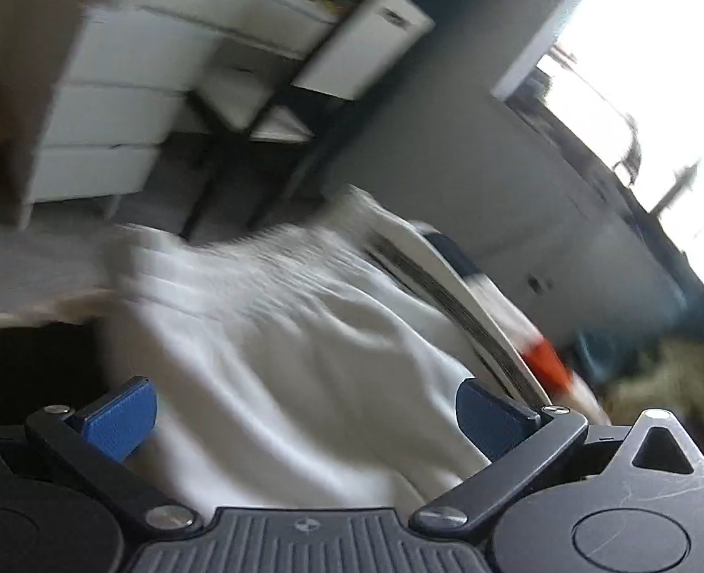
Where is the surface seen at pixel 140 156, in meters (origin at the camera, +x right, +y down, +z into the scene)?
(-0.556, -0.343, 1.116)

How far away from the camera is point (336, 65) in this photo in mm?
1136

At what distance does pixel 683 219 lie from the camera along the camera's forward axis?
4.872ft

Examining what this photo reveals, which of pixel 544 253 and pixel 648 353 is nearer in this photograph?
pixel 648 353

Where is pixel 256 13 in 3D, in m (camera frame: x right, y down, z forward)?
(-0.225, -0.675, 1.004)

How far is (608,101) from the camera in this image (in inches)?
60.72

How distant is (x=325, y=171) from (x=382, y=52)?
807 mm

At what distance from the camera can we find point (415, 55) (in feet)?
5.62

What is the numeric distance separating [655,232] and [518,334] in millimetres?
1308

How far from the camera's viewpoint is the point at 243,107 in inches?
51.65

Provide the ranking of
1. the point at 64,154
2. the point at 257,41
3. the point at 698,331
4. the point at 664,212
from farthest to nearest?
1. the point at 664,212
2. the point at 698,331
3. the point at 257,41
4. the point at 64,154

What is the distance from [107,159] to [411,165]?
1.17m

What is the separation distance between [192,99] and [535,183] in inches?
48.19

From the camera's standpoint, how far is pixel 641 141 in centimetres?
151.3

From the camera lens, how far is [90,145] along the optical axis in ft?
3.11

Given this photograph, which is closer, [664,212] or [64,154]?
[64,154]

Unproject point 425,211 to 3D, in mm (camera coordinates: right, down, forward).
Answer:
(290, -294, 1823)

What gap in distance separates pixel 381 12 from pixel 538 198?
930mm

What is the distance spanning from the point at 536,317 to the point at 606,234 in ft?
1.32

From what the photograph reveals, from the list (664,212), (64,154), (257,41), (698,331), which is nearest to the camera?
(64,154)

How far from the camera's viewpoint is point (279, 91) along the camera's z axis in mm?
1113

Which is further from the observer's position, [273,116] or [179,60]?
[273,116]

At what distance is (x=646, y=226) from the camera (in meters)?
1.53
